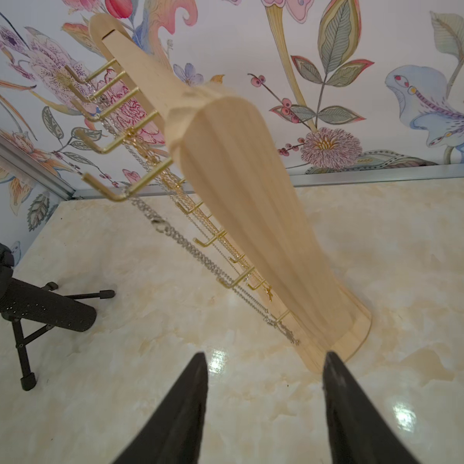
- The pale wooden jewelry display stand at pixel [212, 124] closer than 2 in to the fingertips?
[A] Yes [B] No
- B
